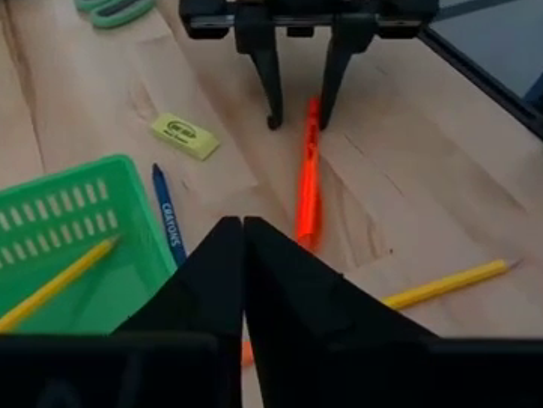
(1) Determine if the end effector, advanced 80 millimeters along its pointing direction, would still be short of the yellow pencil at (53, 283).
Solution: Yes.
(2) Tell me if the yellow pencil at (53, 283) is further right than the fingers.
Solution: No.
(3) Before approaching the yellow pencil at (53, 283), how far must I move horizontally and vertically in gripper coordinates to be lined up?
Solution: Left 91 millimeters; down 96 millimeters.
